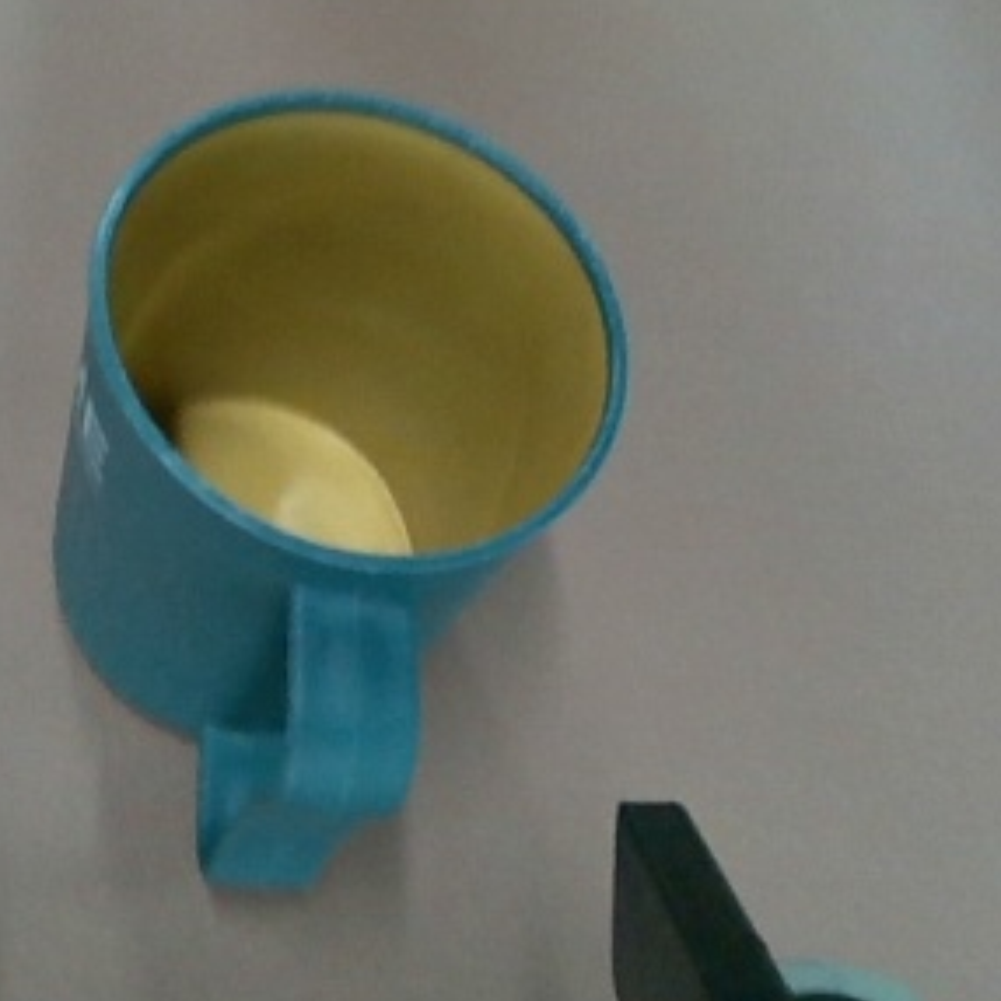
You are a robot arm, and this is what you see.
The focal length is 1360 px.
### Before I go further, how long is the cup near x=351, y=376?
~4.6 inches

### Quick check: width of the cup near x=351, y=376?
~2.4 inches

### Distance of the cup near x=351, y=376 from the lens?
~10.9 inches

